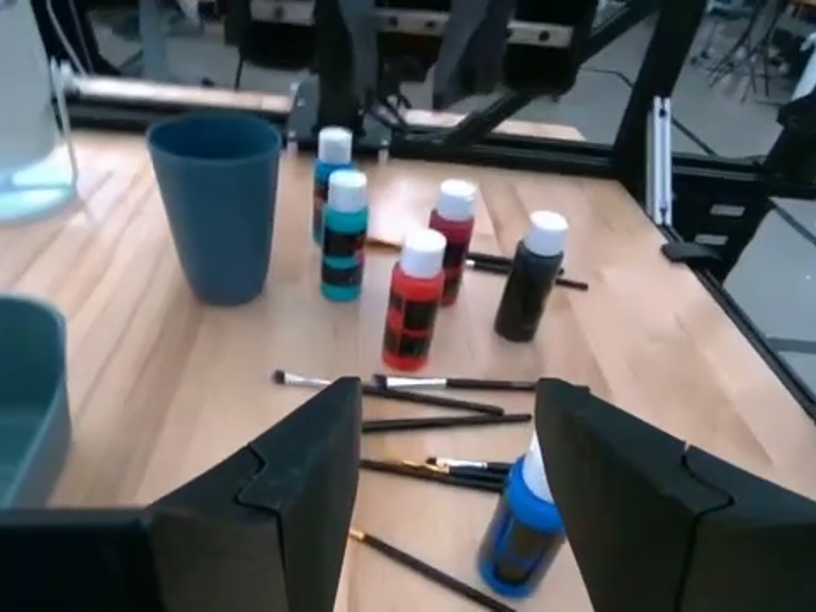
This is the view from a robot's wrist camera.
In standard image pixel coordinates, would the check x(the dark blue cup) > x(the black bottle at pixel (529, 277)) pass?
no
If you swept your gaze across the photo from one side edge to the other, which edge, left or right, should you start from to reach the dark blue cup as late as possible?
right
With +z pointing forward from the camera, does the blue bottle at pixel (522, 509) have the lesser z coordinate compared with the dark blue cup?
yes
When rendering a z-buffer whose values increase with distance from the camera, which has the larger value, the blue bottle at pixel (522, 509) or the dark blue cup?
the dark blue cup
